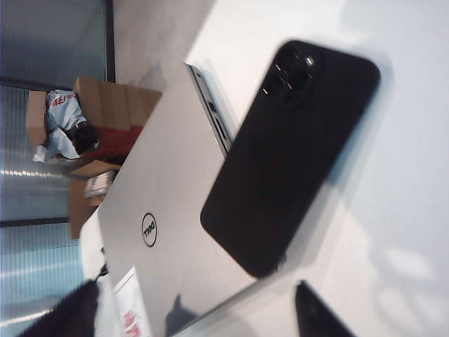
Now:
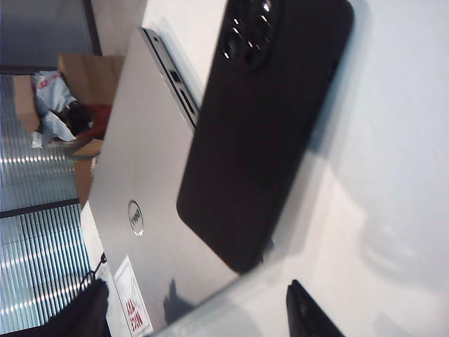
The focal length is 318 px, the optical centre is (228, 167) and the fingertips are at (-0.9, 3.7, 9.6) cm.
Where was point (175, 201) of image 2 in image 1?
[198, 212]
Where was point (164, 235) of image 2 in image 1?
[179, 246]
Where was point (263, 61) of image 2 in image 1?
[300, 103]
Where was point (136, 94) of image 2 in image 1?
[171, 117]
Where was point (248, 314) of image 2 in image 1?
[253, 324]
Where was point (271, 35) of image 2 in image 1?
[310, 84]
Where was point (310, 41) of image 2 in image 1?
[343, 93]
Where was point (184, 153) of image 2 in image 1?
[212, 173]
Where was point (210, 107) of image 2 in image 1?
[245, 136]
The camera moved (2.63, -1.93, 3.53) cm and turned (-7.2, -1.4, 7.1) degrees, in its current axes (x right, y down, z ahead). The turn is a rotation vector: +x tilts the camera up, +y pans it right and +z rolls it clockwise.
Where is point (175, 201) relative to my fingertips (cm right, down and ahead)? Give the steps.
In image 1: (198, 212)
Lens distortion: small
Without the rotation = (198, 212) rotated by (7.2, 1.4, -7.1) degrees = (209, 175)
Shift in x = 209 - 175 = 34 px
Pixels from centre = 209 - 228 = -19 px
Depth = (focal length * move right - pixels from centre * move ahead) / shift = (318 * 2.63 - (-19) * 3.53) / 34 = (836.34 - (-67.07)) / 34 = 903.41 / 34 = 26.6 cm
Right of the camera = (x - centre x) * depth / focal length = (175 - 228) * 26.6 / 318 = -4.4 cm
Down from the camera = (y - centre y) * depth / focal length = (201 - 167) * 26.6 / 318 = 2.8 cm
Offset = (right, down, depth) - fingertips = (-4.4, 2.8, 26.6) - (-0.9, 3.7, 9.6) = (-3.5, -0.9, 17.0) cm
If I closed now, would that point be between the fingertips? no
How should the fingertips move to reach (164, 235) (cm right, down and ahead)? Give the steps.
In image 1: (179, 246)
Lens distortion: small
Without the rotation = (179, 246) rotated by (7.2, 1.4, -7.1) degrees = (195, 209)
Shift in x = 195 - 164 = 31 px
Pixels from centre = 195 - 228 = -33 px
Depth = (focal length * move right - pixels from centre * move ahead) / shift = (318 * 2.63 - (-33) * 3.53) / 31 = (836.34 - (-116.49)) / 31 = 952.83 / 31 = 30.7 cm
Right of the camera = (x - centre x) * depth / focal length = (164 - 228) * 30.7 / 318 = -6.2 cm
Down from the camera = (y - centre y) * depth / focal length = (235 - 167) * 30.7 / 318 = 6.6 cm
Offset = (right, down, depth) - fingertips = (-6.2, 6.6, 30.7) - (-0.9, 3.7, 9.6) = (-5.3, 2.9, 21.1) cm
If I closed now, would that point be between the fingertips? no
